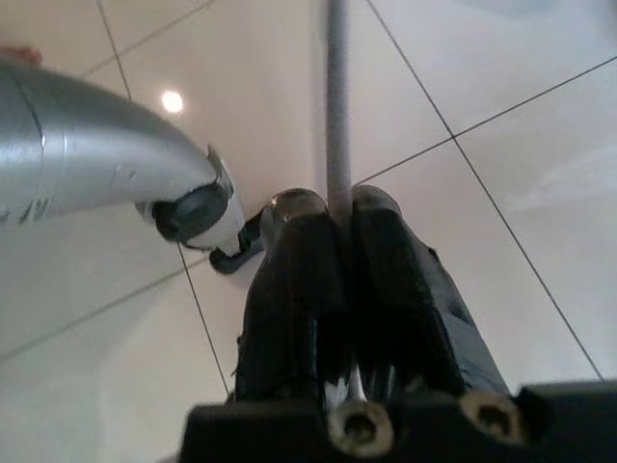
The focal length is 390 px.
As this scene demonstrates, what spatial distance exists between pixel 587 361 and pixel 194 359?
0.59 meters

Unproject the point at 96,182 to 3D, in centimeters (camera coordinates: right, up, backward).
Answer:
(-14.9, 2.9, -27.0)

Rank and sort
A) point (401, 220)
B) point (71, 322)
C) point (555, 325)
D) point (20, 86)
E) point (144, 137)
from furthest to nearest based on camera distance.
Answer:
point (71, 322)
point (555, 325)
point (144, 137)
point (20, 86)
point (401, 220)

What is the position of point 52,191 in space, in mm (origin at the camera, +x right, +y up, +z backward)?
(-163, 21, -244)

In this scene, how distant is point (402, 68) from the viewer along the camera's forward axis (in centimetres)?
67.4

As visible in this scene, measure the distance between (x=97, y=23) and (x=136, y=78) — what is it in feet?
0.63

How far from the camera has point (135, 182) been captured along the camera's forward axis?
0.994ft

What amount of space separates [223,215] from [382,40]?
478 mm

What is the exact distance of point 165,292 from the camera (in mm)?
676

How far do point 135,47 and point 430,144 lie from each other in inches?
26.30

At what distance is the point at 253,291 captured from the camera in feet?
0.25

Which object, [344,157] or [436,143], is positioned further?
[436,143]

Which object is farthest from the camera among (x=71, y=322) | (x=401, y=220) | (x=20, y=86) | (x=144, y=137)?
(x=71, y=322)

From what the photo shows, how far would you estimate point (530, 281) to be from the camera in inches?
22.41

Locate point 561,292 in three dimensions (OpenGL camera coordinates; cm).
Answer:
(37.0, -10.0, -55.5)

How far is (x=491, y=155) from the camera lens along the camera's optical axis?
61.8cm

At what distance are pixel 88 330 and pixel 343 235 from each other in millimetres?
786

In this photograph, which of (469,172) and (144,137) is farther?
(469,172)

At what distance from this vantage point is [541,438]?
53 millimetres

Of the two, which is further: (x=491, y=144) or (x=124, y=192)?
(x=491, y=144)

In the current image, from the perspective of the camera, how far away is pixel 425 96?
0.66m

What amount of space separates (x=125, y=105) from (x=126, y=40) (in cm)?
68.1

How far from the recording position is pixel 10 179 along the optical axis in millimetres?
215
